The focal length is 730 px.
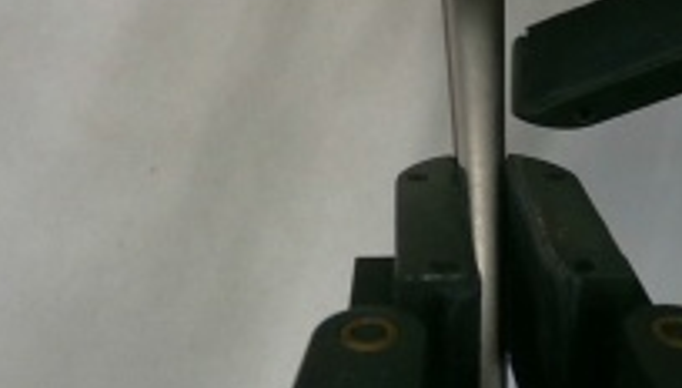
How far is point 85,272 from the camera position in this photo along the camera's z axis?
17.6cm

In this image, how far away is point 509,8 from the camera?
18.6cm

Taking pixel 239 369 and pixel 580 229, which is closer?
pixel 580 229

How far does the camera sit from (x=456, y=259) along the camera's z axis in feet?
0.25

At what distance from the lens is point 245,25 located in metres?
0.18

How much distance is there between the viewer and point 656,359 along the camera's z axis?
0.198 feet

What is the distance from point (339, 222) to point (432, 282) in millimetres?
105

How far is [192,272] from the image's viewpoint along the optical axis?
176 millimetres

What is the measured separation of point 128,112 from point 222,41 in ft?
0.09

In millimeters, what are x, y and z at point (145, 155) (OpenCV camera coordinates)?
(-46, -9, 179)

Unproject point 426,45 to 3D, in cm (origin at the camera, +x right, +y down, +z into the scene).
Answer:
(2.2, -3.8, 18.4)

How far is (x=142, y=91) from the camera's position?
18.0 cm

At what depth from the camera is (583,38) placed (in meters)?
0.12

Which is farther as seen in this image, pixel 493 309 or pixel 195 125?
pixel 195 125

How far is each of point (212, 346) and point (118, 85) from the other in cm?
6.6

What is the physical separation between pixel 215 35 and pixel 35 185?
2.16 inches

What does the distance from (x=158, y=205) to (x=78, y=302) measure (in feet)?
0.09

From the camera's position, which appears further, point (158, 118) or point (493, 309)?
point (158, 118)

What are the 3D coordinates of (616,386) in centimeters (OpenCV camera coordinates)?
(2.6, 1.8, 6.7)

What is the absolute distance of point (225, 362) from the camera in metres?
0.17

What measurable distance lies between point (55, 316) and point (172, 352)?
0.03m
